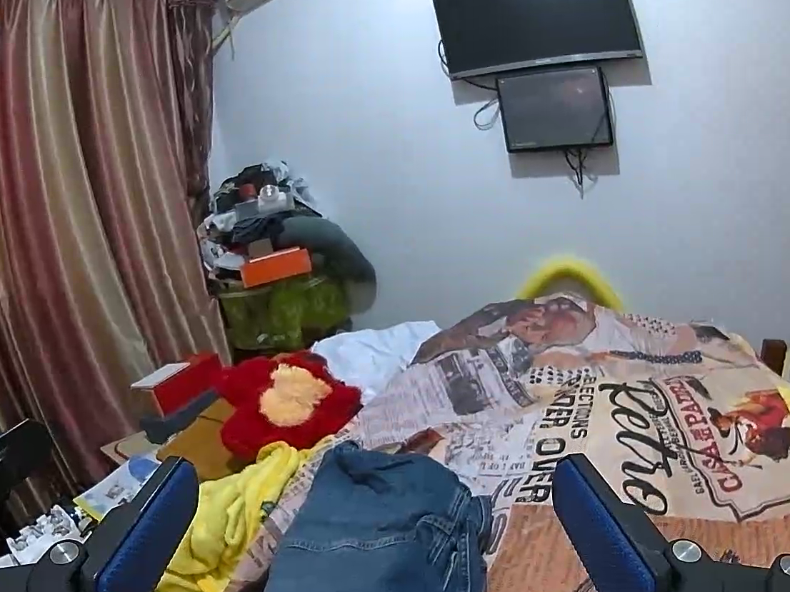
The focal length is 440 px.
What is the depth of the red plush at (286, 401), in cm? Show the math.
True size ≈ 24.7 cm
Edge pixels: (232, 414), (350, 387)
Size in the image = √((350 − 232)² + (414 − 387)²) = 121 px
Distance = focal length × true size / size in the image = 440 × 24.7 / 121 = 89.8 cm
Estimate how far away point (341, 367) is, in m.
1.106
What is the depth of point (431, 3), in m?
1.409
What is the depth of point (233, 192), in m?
1.998
